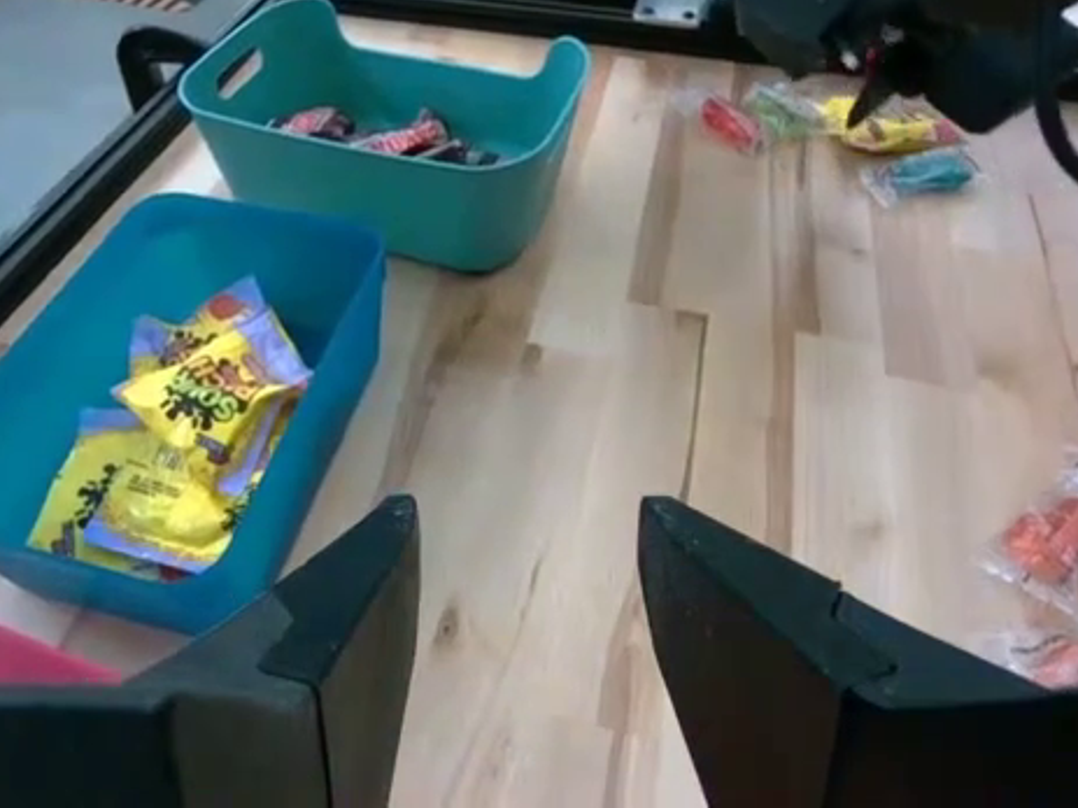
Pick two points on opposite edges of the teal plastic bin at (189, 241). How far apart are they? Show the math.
Physical size ~ 13.2 cm
Edge pixels: (26, 329), (324, 468)
Size in the image = sqrt((324 - 26)**2 + (468 - 329)**2) = 329 px
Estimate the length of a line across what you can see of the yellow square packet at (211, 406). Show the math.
Physical size ~ 6.6 cm
Edge pixels: (158, 434), (298, 361)
Size in the image = sqrt((298 - 158)**2 + (434 - 361)**2) = 158 px
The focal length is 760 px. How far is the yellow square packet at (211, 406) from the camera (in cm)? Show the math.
Depth = focal length * physical size / size in the image = 760 * 6.6 / 158 = 31.7 cm
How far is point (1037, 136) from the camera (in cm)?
49.5
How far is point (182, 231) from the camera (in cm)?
36.8
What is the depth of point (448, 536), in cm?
31.5
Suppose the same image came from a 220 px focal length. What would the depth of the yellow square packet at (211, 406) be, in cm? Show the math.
Depth = focal length * physical size / size in the image = 220 * 6.6 / 158 = 9.2 cm
